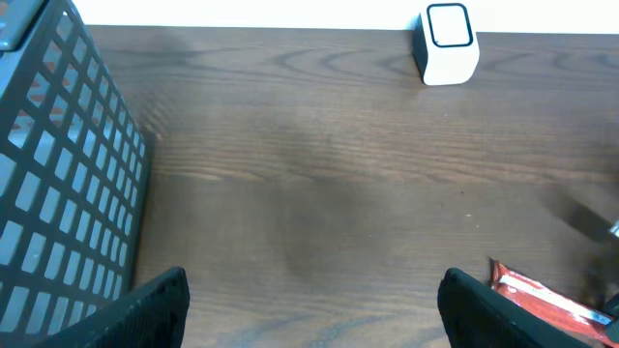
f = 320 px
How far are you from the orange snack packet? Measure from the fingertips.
42.3 cm

